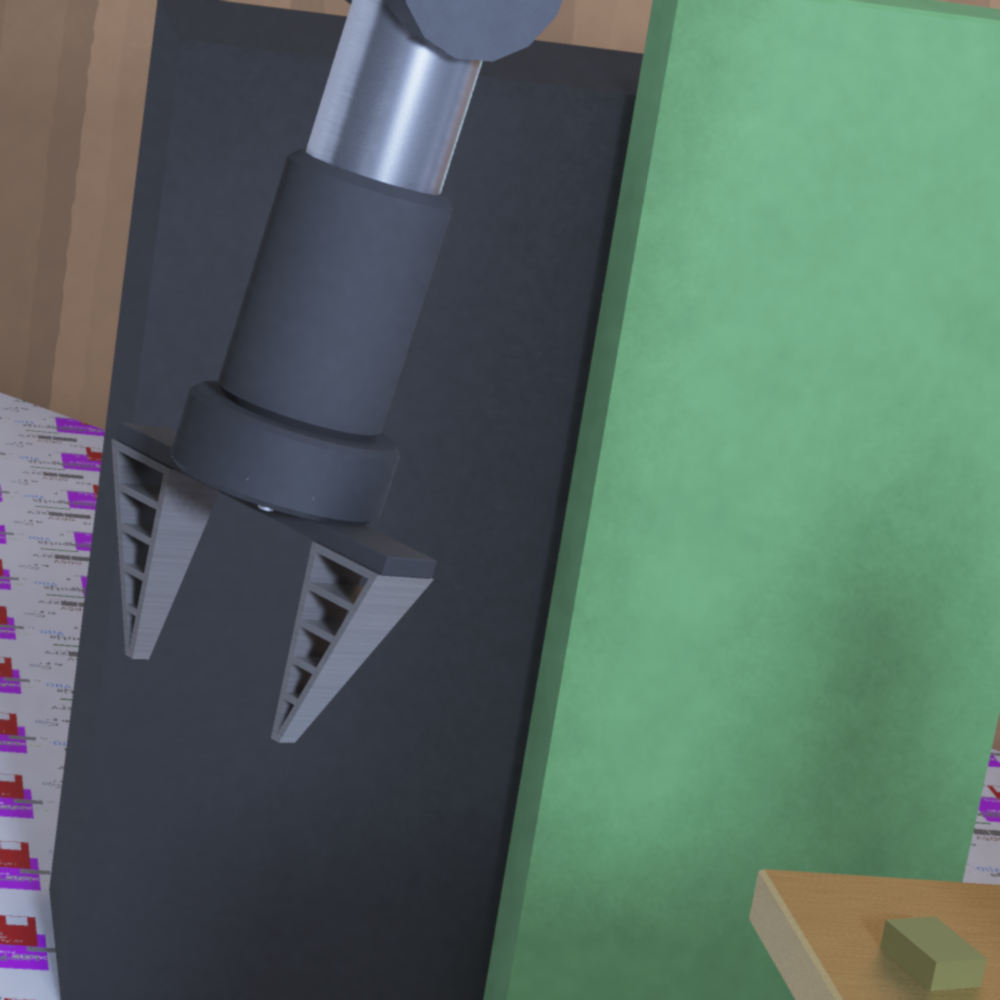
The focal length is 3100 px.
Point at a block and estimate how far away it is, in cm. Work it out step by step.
Pixel: (933, 953)
Edge pixels: (891, 919), (973, 987)
Apparent size = sqrt((973 - 891)**2 + (987 - 919)**2) = 107 px
True size ~ 4.8 cm
Depth = focal length * true size / apparent size = 3100 * 4.8 / 107 = 139.1 cm
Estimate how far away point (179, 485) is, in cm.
97.0
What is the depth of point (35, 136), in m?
4.66
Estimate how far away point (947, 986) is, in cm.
136.2
